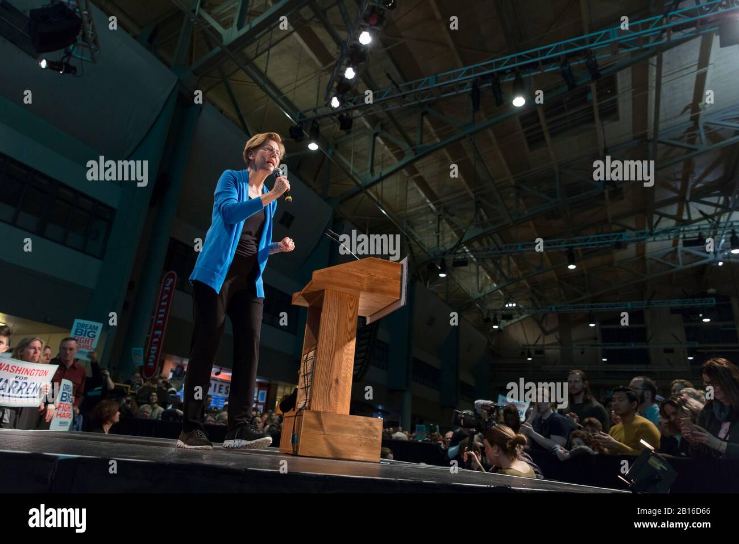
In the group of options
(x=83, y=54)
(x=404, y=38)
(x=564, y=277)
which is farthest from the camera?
(x=564, y=277)

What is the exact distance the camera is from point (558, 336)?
30281 mm

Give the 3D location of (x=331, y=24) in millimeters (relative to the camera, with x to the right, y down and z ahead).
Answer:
(-818, -5268, 10188)

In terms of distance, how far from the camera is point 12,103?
8625 millimetres

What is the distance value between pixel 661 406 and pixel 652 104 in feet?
42.7

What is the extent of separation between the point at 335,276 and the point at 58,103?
9368 millimetres

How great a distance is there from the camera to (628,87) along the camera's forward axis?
43.2 ft

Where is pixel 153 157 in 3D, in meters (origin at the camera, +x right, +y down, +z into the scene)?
(-4.58, -2.43, 10.14)

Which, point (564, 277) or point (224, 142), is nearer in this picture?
point (224, 142)

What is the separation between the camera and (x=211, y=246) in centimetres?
193

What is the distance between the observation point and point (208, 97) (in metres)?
12.6

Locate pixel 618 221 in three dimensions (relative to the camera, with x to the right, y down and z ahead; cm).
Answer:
(1091, -220, 2091)

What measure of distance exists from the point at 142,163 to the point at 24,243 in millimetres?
2720

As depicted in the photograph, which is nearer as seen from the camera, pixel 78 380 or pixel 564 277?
pixel 78 380

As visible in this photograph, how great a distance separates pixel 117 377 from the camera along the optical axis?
918 cm

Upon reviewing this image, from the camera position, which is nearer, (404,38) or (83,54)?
(83,54)

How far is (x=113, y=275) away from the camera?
9.62 m

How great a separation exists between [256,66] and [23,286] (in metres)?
6.73

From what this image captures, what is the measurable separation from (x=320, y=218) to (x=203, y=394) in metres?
13.2

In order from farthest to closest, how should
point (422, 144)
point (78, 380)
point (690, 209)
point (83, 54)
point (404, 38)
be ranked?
point (690, 209) > point (422, 144) > point (404, 38) > point (83, 54) > point (78, 380)

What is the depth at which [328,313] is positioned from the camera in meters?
2.58

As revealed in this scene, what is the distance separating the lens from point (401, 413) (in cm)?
1869

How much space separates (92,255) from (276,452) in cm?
926
